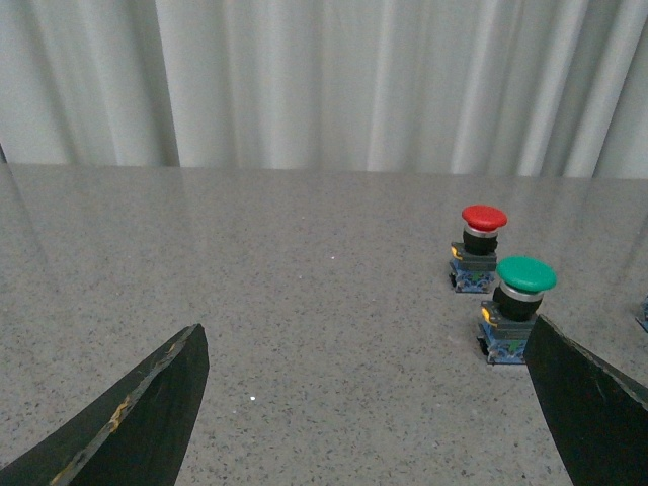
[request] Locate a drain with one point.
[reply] This photo doesn't show any drain.
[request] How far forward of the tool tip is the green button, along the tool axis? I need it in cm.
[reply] approx. 13.9 centimeters
